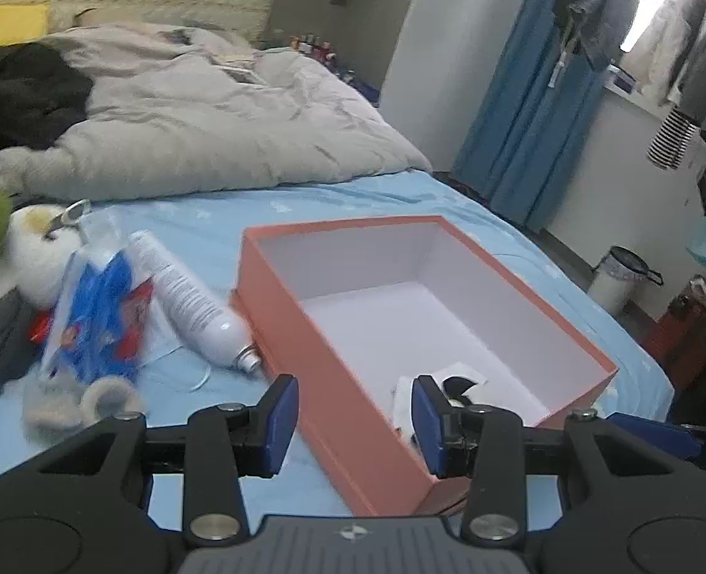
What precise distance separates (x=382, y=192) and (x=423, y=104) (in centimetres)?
143.9

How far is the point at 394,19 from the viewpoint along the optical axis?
72.41 inches

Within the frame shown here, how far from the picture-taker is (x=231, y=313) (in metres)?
0.490

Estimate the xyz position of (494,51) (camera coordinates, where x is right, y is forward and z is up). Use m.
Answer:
(0.744, 2.201, 1.236)

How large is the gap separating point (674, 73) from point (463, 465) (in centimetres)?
173.2

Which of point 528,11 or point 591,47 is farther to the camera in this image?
point 528,11

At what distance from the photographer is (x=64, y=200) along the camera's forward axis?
601mm

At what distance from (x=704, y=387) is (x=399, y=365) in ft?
4.654

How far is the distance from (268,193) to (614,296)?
181.7 cm

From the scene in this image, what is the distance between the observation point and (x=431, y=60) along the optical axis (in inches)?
79.48

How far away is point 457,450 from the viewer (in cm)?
10.2

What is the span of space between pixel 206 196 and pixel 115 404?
1.430 feet

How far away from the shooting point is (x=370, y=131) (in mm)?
1144

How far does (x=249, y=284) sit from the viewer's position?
51.3 centimetres

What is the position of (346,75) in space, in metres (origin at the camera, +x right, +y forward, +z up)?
(-0.030, 1.980, 0.945)

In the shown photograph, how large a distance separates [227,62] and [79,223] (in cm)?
96.7

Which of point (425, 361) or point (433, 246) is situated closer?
point (425, 361)

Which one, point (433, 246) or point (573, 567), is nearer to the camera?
point (573, 567)

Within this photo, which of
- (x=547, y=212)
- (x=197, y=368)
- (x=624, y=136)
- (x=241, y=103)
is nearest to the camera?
(x=197, y=368)

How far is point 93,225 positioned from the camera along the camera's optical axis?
442mm

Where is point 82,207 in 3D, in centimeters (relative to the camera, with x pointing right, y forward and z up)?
(-30.1, 46.1, 8.7)

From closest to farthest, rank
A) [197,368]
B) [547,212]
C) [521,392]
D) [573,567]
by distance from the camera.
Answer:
[573,567], [197,368], [521,392], [547,212]

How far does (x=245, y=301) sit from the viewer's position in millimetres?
528
